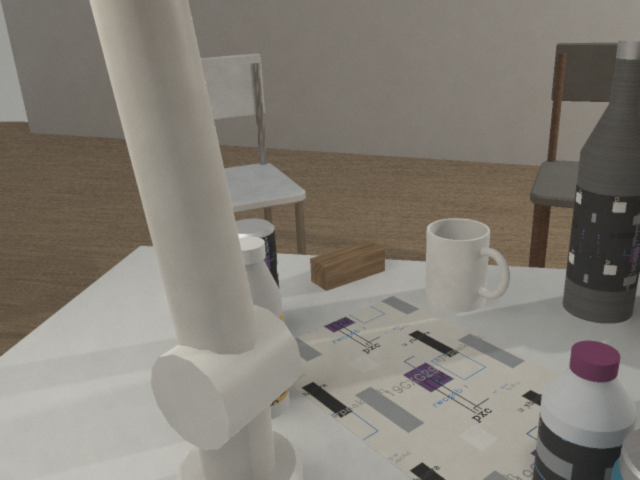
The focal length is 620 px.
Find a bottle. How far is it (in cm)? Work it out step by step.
Position in the image: (608, 205)
Opposite edges: (596, 322), (630, 39)
Apparent span = sqrt((630 - 596)**2 + (322 - 39)**2) = 285 px
Physical span ~ 30.2 cm
Depth = focal length * physical span / apparent span = 620 * 30.2 / 285 = 65.7 cm
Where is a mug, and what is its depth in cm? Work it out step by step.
Position in the image: (461, 265)
Opposite edges: (467, 219), (467, 311)
Apparent span = 311 - 219 = 92 px
Physical span ~ 11.3 cm
Depth = focal length * physical span / apparent span = 620 * 11.3 / 92 = 76.2 cm
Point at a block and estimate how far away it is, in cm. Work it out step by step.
Position in the image: (347, 265)
Opposite edges: (311, 277), (384, 252)
Apparent span = sqrt((384 - 311)**2 + (277 - 252)**2) = 77 px
Physical span ~ 10.4 cm
Depth = focal length * physical span / apparent span = 620 * 10.4 / 77 = 83.7 cm
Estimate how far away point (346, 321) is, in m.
0.724
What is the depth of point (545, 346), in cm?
65.7
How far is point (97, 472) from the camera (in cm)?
51.3
